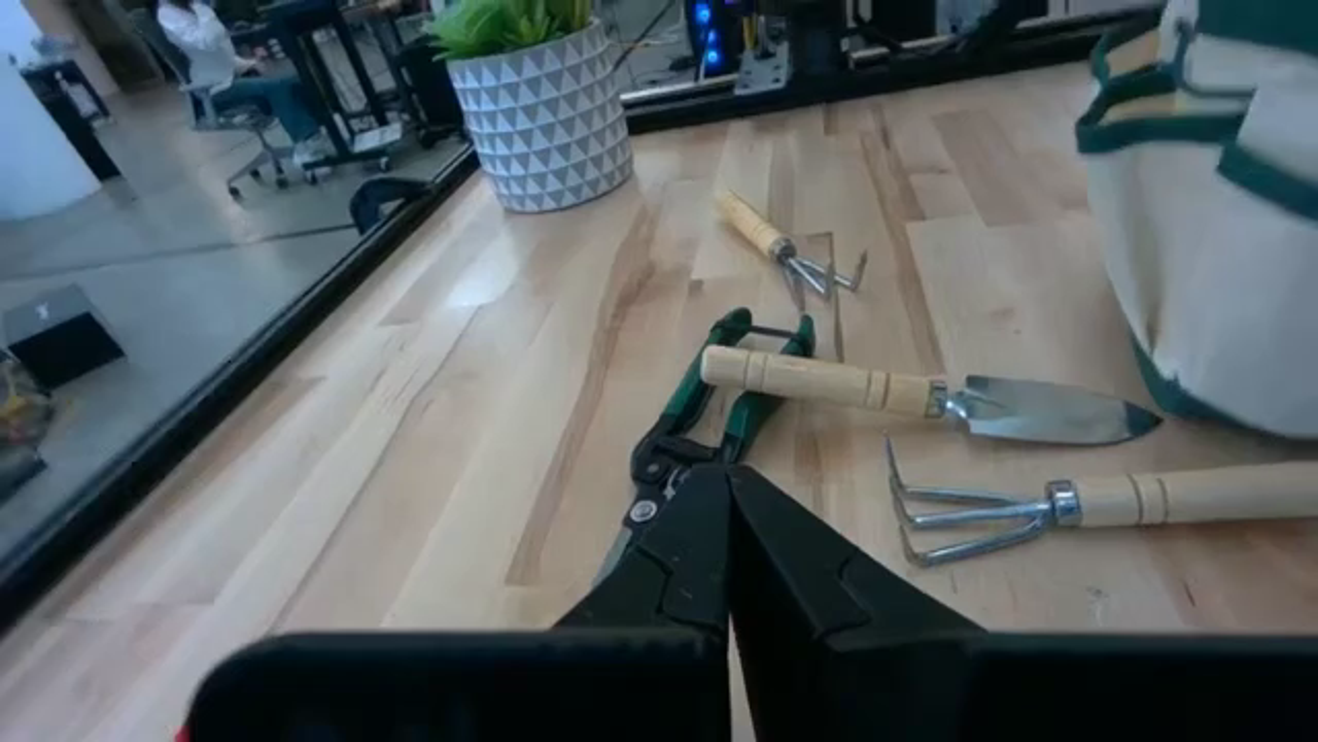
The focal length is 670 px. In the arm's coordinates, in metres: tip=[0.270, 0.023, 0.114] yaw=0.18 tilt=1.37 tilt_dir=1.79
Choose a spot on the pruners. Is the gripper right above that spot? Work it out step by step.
Pruners: at (701, 415)
Spot straight below the gripper: below the image
Offset right in the image ~ -0.013 m
Offset up in the image ~ 0.169 m
Image right, in the arm's axes = (cos(yaw), sin(yaw)) = (cos(0.18), sin(0.18)) = (0.984, 0.179)
Image up, in the arm's axes = (-sin(yaw), cos(yaw)) = (-0.179, 0.984)
Move = offset right * image right + offset up * image up = -0.013 * (0.984, 0.179) + 0.169 * (-0.179, 0.984) = (-0.043, 0.164) m
Goal = tip + move = (0.270, 0.023) + (-0.043, 0.164) = (0.227, 0.187) m
Length of the move = sqrt((-0.043)**2 + 0.164**2) = 0.170 m
Lined up (within 0.02 m)? 0.170 >= 0.02, so no
